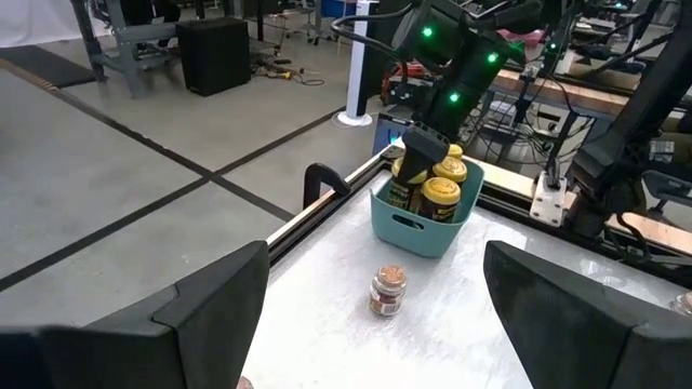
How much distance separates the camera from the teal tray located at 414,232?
49.6 cm

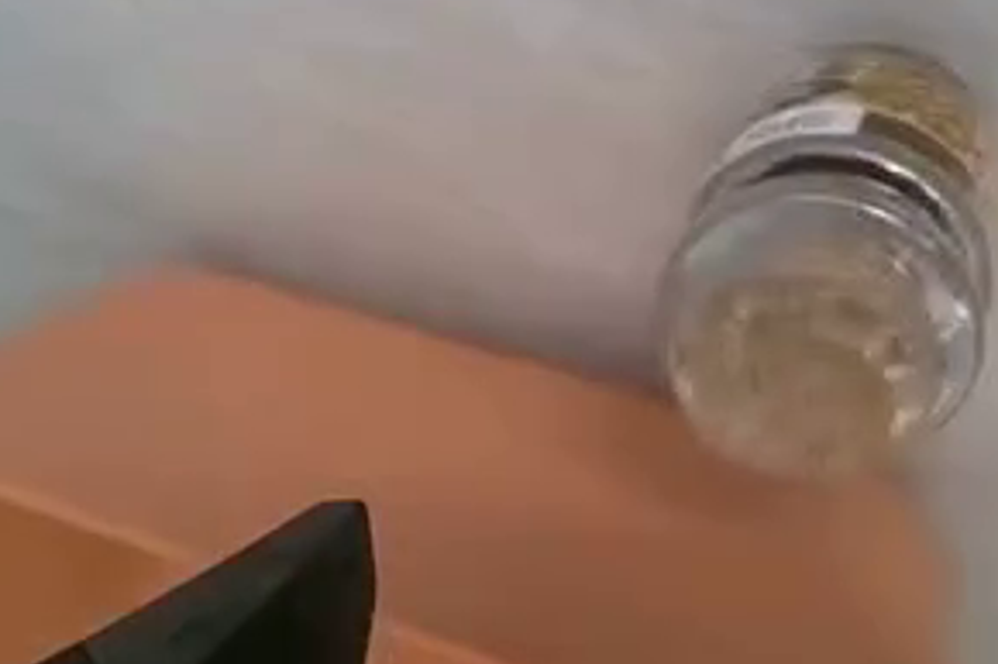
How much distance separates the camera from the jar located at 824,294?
12.4 cm

